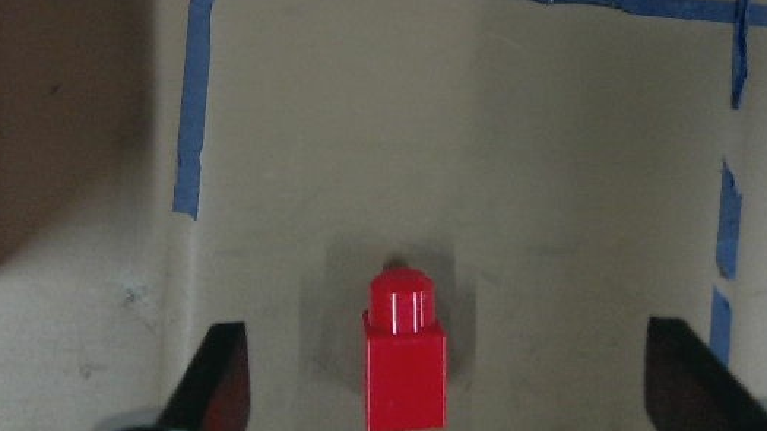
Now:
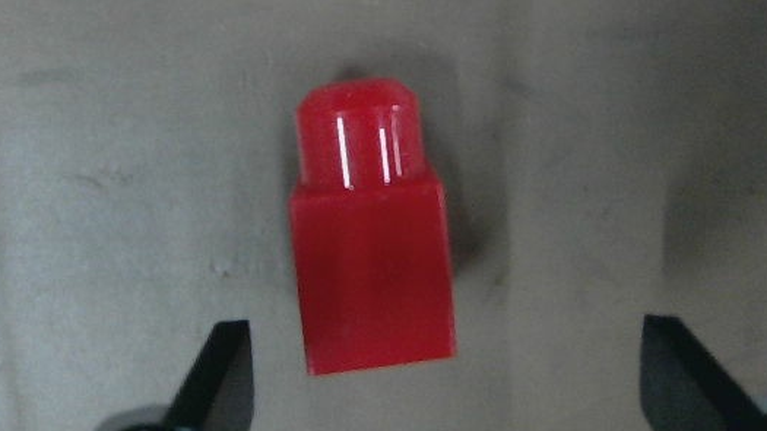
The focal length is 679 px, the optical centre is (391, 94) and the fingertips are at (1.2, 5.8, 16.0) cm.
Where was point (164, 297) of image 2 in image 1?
[277, 383]
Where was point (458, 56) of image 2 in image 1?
[455, 257]
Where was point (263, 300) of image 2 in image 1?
[333, 388]
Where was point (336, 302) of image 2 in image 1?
[385, 395]
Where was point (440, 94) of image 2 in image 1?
[444, 277]
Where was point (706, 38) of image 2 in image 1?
[591, 255]
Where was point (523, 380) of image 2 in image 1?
out of view
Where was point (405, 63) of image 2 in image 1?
[426, 259]
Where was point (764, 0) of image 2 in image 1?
[625, 235]
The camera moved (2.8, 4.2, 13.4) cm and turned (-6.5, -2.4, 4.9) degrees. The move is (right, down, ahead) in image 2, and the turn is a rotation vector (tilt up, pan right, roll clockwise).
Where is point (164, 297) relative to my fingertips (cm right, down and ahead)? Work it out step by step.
Match in image 1: (277, 383)
Lens distortion: small
Corrected for the turn = (277, 383) rotated by (6.5, 2.4, -4.9) degrees = (331, 302)
Shift in x = 331 - 164 = 167 px
Pixels from centre = 331 - 391 = -60 px
Depth = (focal length × move right - pixels from centre × move ahead) / shift = (679 × 2.8 - (-60) × 13.4) / 167 = (1901.2 - (-804)) / 167 = 2705.2 / 167 = 16.2 cm
Right of the camera = (x - centre x) × depth / focal length = (164 - 391) × 16.2 / 679 = -5.4 cm
Down from the camera = (y - centre y) × depth / focal length = (297 - 94) × 16.2 / 679 = 4.8 cm
From the fingertips = (right, down, depth) - fingertips = (-5.4, 4.8, 16.2) - (1.2, 5.8, 16.0) = (-6.6, -1.0, 0.2) cm
Would closing now pinch that exact spot? no
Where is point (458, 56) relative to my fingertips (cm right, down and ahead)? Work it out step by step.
Match in image 1: (455, 257)
Lens distortion: small
Corrected for the turn = (455, 257) rotated by (6.5, 2.4, -4.9) degrees = (493, 171)
Shift in y = 171 - 56 = 115 px
Pixels from centre = 171 - 94 = 77 px
Depth = (focal length × move down - pixels from centre × move ahead) / shift = (679 × 4.2 - 77 × 13.4) / 115 = (2851.8 - 1031.8) / 115 = 1820 / 115 = 15.8 cm
Right of the camera = (x - centre x) × depth / focal length = (458 - 391) × 15.8 / 679 = 1.6 cm
Down from the camera = (y - centre y) × depth / focal length = (56 - 94) × 15.8 / 679 = -0.9 cm
From the fingertips = (right, down, depth) - fingertips = (1.6, -0.9, 15.8) - (1.2, 5.8, 16.0) = (0.4, -6.7, -0.2) cm
Would closing now pinch that exact spot? no
